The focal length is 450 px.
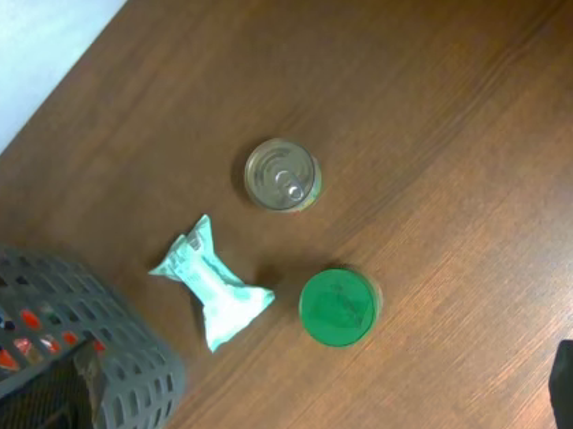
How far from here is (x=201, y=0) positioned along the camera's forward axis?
0.535 m

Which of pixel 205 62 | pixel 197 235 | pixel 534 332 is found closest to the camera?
pixel 534 332

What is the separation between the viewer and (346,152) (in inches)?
18.51

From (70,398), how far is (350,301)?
302mm

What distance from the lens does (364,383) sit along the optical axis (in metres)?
0.445

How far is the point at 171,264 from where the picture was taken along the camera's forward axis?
470mm

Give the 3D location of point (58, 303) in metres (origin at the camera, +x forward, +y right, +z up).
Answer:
(0.406, -0.197, -0.077)

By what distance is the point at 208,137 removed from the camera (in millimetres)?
516

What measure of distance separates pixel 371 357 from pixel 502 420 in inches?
5.32

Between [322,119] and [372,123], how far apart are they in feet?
0.182

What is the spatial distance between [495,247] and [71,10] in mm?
534

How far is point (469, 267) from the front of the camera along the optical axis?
42.6cm

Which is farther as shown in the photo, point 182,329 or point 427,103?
point 182,329

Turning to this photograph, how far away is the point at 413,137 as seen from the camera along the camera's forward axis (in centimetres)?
45.2

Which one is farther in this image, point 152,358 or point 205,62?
point 205,62

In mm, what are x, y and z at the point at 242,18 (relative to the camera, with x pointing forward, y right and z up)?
(518, -50, 230)

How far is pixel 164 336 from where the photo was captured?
509 millimetres

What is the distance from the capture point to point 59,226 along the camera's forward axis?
0.561 m

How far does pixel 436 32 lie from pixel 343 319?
1.032 feet

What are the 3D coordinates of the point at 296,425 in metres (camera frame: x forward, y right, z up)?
(0.460, 0.011, -0.216)

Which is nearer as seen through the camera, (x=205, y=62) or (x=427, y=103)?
(x=427, y=103)

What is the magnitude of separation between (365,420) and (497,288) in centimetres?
18.4

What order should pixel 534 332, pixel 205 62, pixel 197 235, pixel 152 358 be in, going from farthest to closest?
pixel 205 62 → pixel 197 235 → pixel 152 358 → pixel 534 332
